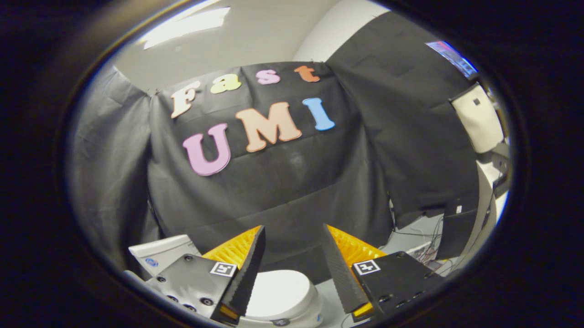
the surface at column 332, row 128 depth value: 36 inches
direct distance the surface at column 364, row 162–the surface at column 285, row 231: 26 inches
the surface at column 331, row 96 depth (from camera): 39 inches
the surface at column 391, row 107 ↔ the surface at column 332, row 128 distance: 18 inches
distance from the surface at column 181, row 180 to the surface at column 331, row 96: 47 inches
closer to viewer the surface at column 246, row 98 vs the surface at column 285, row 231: The surface at column 285, row 231
